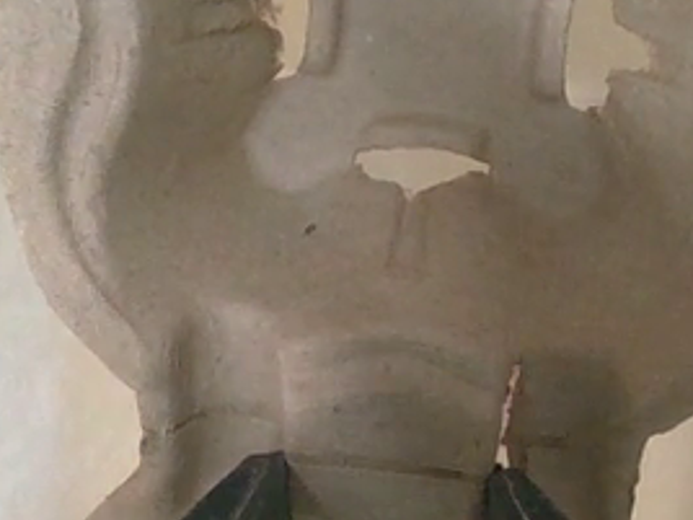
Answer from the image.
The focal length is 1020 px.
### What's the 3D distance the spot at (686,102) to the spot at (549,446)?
0.049 metres

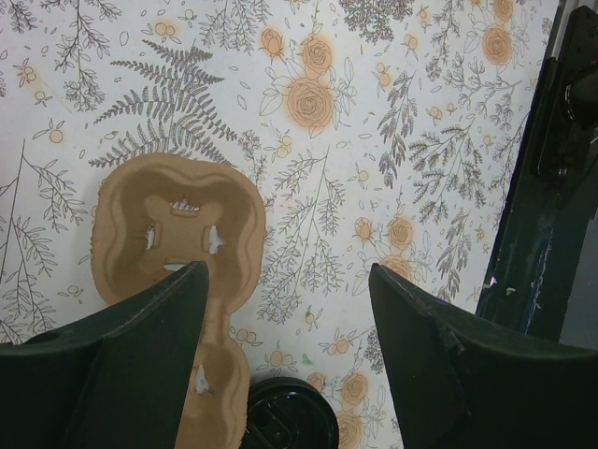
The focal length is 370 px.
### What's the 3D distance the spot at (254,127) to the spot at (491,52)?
0.263 metres

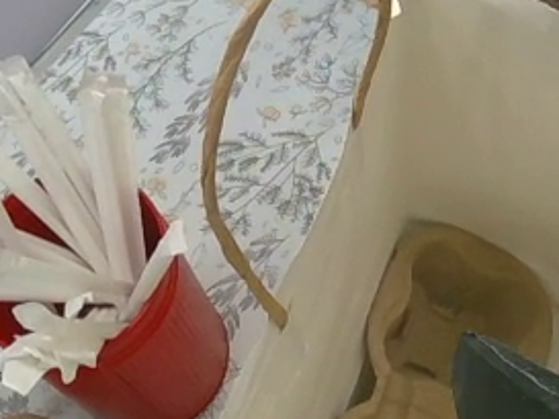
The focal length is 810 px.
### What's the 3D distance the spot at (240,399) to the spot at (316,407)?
0.129 metres

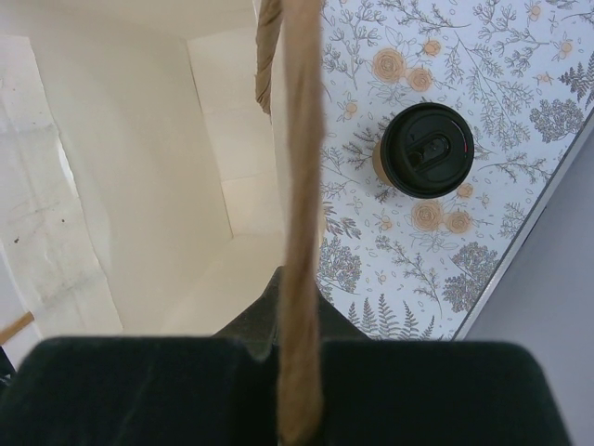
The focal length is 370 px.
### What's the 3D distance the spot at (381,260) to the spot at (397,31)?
0.270 metres

